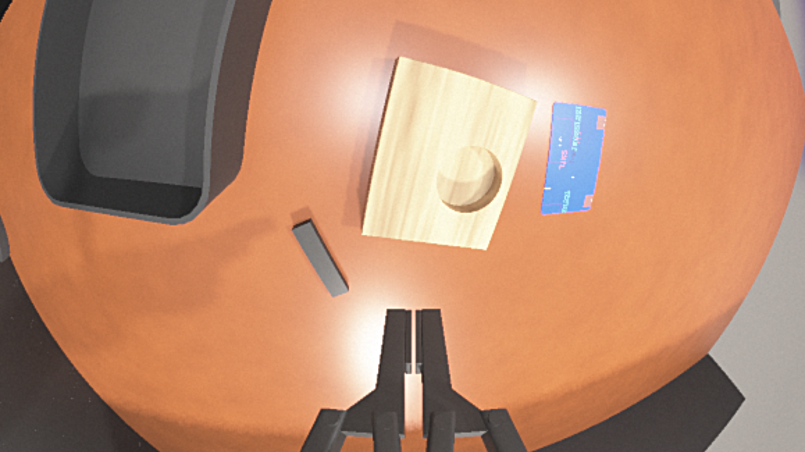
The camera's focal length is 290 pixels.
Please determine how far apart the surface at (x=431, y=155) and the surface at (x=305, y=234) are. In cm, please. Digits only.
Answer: 9.1
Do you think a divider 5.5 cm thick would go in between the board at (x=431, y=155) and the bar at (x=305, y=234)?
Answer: No
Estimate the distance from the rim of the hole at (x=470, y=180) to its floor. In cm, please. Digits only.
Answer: 1.2
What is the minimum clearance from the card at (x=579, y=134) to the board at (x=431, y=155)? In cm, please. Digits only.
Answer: 2.4
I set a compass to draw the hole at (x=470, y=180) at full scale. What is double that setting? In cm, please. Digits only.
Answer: 4.2
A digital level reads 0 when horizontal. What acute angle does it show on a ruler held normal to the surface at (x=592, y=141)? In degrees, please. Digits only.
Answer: 90
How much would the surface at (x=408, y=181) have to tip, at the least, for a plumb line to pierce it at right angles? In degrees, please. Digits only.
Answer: 0
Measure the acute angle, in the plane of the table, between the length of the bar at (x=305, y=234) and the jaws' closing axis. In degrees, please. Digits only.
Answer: 72
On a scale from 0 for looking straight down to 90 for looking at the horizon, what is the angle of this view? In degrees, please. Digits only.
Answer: 28
